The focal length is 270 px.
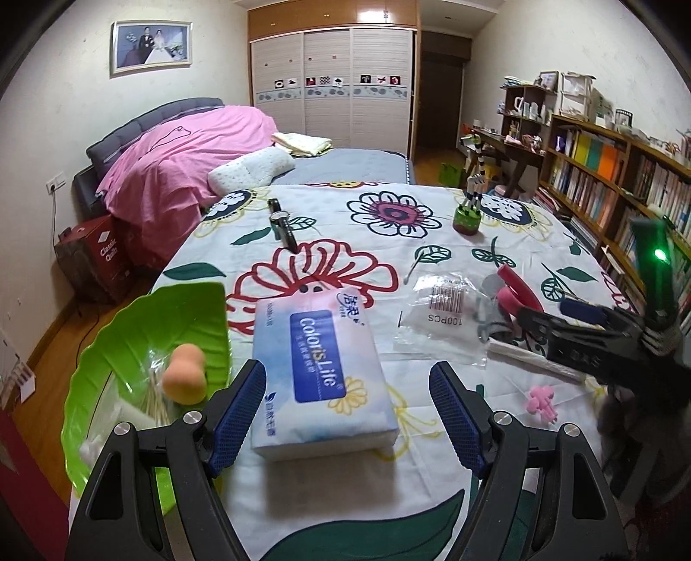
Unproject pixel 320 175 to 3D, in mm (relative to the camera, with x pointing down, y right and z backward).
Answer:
(-776, -171, -1633)

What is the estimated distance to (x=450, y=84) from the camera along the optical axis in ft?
11.599

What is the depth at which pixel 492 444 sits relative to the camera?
6.4cm

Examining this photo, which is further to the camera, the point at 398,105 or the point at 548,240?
the point at 398,105

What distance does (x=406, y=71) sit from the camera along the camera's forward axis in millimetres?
2482

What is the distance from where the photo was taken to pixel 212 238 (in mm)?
377

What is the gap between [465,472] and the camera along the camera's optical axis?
151 mm

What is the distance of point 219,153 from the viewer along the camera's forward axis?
52.75 inches

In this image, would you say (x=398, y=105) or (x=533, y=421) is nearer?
(x=533, y=421)

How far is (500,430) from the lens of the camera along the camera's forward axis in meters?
0.065

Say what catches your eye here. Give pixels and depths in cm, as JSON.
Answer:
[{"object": "tissue pack", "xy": [321, 370], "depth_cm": 16.4}]

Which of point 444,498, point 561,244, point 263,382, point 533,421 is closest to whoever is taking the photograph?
point 263,382

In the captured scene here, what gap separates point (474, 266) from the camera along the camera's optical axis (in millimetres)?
325

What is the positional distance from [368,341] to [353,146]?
3.747 metres

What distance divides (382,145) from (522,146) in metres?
2.264

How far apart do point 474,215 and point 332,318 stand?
30.8cm

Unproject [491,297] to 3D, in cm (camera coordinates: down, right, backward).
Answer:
(0.5, 15.7, -25.9)

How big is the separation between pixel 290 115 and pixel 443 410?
13.306 ft
